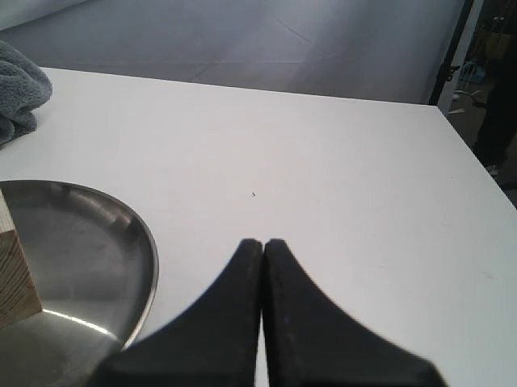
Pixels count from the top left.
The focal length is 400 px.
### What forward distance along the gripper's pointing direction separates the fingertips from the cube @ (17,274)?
Roughly 125 mm.

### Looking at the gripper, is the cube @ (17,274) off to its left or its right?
left

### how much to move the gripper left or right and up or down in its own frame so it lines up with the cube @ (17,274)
157 mm to the left / 78 mm down.

